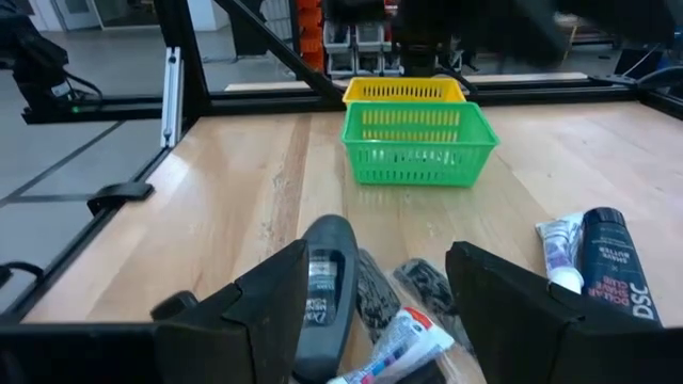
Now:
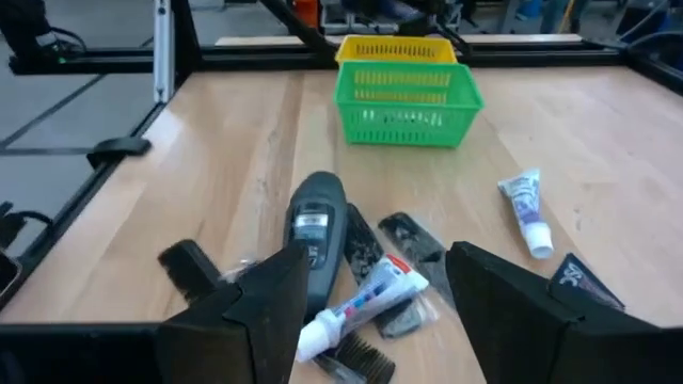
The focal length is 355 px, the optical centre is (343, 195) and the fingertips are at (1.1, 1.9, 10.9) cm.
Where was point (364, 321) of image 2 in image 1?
out of view
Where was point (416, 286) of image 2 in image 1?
[440, 345]
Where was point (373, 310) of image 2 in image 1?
[393, 376]
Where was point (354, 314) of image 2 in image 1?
[372, 381]
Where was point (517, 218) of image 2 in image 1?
[545, 260]
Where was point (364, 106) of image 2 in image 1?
[373, 145]
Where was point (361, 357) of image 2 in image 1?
out of view
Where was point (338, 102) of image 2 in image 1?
[346, 142]
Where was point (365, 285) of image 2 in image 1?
[382, 346]
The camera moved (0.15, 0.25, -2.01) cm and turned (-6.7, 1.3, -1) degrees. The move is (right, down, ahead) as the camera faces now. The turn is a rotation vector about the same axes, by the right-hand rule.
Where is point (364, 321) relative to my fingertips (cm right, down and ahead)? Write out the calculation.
Match in image 1: out of view, so can't triangulate
Depth ≈ 21.7 cm
Right of the camera = (x - centre x) * depth / focal length = (364 - 343) * 21.7 / 355 = 1.3 cm
Down from the camera = (y - centre y) * depth / focal length = (321 - 195) * 21.7 / 355 = 7.7 cm
From the fingertips = (right, down, depth) - fingertips = (1.3, 7.7, 21.7) - (1.1, 1.9, 10.9) = (0.2, 5.8, 10.8) cm
Between the fingers? no
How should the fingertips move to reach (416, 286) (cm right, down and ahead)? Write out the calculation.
Match in image 1: (440, 345)
Lens distortion: small
Corrected for the turn = (440, 345) rotated by (6.7, -1.3, 1) degrees = (425, 299)
Parallax in y = 299 - 286 = 13 px
Pixels from centre = 299 - 195 = 104 px
Depth = (focal length * move down - pixels from centre * move ahead) / parallax = (355 * 0.25 - 104 * (-2.01)) / 13 = (88.75 - (-209.04)) / 13 = 297.79 / 13 = 22.9 cm
Right of the camera = (x - centre x) * depth / focal length = (416 - 343) * 22.9 / 355 = 4.7 cm
Down from the camera = (y - centre y) * depth / focal length = (286 - 195) * 22.9 / 355 = 5.9 cm
From the fingertips = (right, down, depth) - fingertips = (4.7, 5.9, 22.9) - (1.1, 1.9, 10.9) = (3.6, 4.0, 12.0) cm
Between the fingers? no
